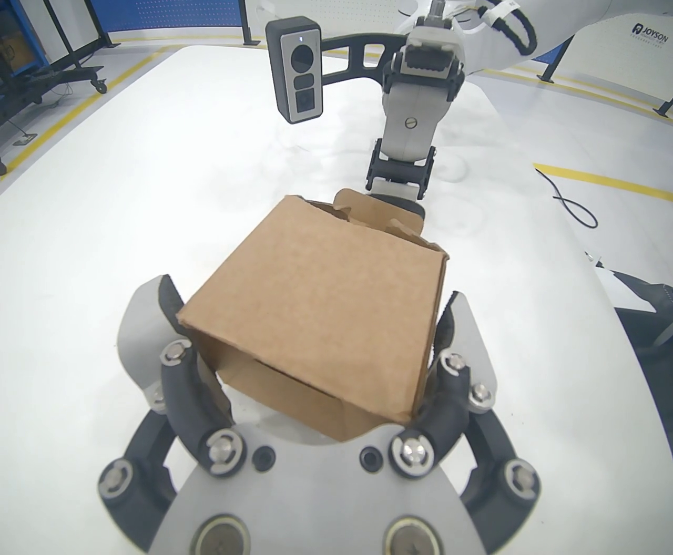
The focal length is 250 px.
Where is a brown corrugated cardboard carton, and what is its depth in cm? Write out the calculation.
Position in the image: (316, 318)
Edge pixels: (230, 255), (428, 353)
Size in the image = √((428 - 230)² + (353 - 255)²) = 221 px
Real size ≈ 8.8 cm
Distance from the camera = focal length · real size / size in the image = 250 · 8.8 / 221 = 10.0 cm
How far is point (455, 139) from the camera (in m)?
0.34
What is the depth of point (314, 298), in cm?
9.9
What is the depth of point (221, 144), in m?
0.29
